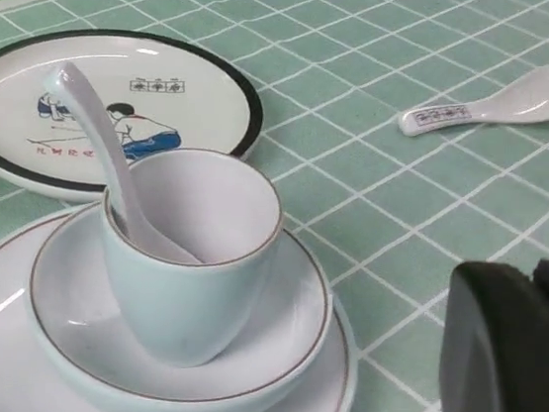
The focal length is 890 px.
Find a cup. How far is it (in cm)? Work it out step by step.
Pixel: (208, 197)
Opposite edges: (191, 149), (191, 365)
Size in pixels = 365 − 149 = 216 px
Actual size ≈ 9.2 cm
Depth = focal length × actual size / size in pixels = 890 × 9.2 / 216 = 37.9 cm
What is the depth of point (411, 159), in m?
0.567
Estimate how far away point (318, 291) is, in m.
0.385
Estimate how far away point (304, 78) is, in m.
0.644
